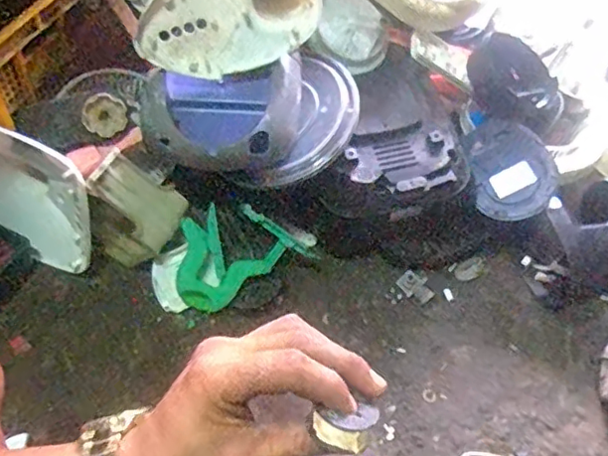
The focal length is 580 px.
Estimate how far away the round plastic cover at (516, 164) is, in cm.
97.7
